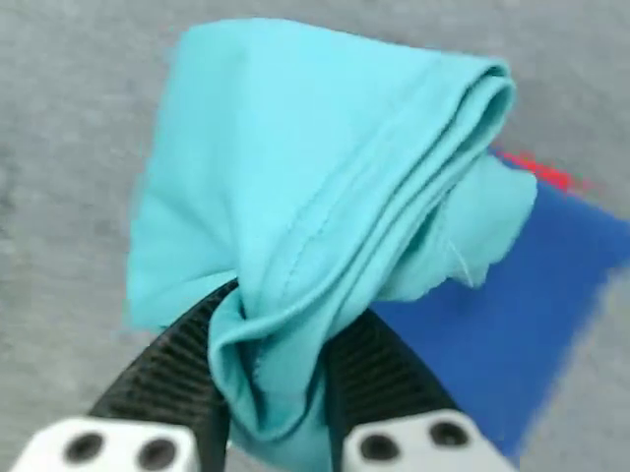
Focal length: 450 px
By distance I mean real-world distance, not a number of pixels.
how far apart the spot at (581, 383) and the spot at (617, 182) -> about 0.137 metres
how far the spot at (79, 192) from the spot at (447, 298) -> about 0.204 metres
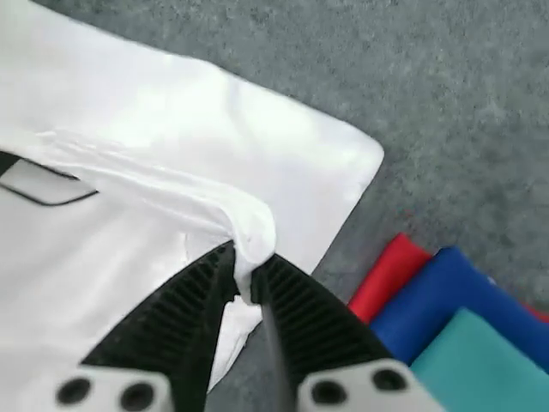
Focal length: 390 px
how far apart the spot at (478, 114) and the spot at (420, 276) -> about 0.109 metres
how far the spot at (220, 162) from the spot at (396, 188) -> about 0.111 metres
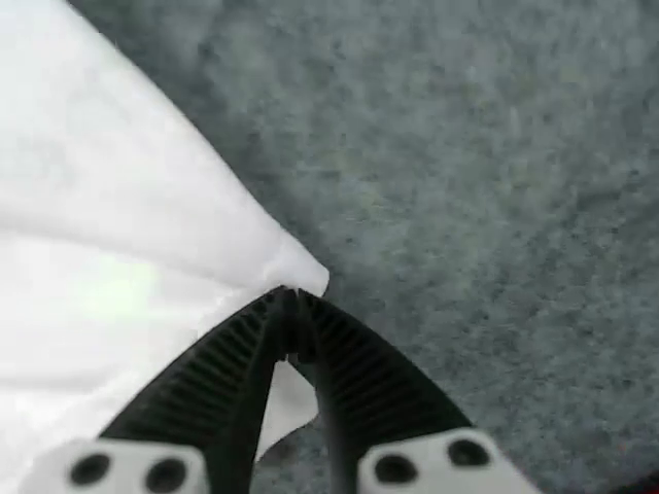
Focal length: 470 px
how far apart the white shirt at (124, 206) and the spot at (304, 145) -> about 0.049 metres
how far the spot at (111, 30) from the spot at (485, 131) -> about 0.096 metres
